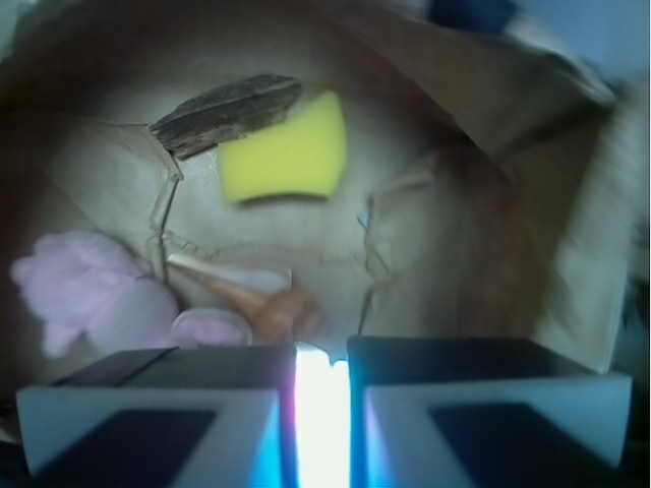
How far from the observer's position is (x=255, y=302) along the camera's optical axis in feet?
0.527

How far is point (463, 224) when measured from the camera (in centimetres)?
18.2

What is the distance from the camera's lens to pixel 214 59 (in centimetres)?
14.9

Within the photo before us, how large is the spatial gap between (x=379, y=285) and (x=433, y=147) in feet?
0.257

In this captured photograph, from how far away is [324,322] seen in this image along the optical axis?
181 millimetres

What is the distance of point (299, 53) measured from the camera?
5.87 inches

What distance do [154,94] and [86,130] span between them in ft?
0.122

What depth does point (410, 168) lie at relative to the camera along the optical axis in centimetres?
17.5

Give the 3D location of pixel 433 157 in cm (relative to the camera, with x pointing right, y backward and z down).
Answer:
(6.6, -17.6, -4.9)

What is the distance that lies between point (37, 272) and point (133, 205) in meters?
0.051

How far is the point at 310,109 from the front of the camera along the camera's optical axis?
0.528 ft

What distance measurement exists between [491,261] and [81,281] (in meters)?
0.191

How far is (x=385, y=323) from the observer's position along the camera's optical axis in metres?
0.185

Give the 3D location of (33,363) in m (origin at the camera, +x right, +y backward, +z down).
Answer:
(-0.145, -0.163, 0.060)

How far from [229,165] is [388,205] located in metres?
0.083

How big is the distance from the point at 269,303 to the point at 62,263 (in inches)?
3.52

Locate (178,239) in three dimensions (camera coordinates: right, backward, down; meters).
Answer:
(-0.065, -0.167, -0.005)

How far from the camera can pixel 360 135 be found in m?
0.170
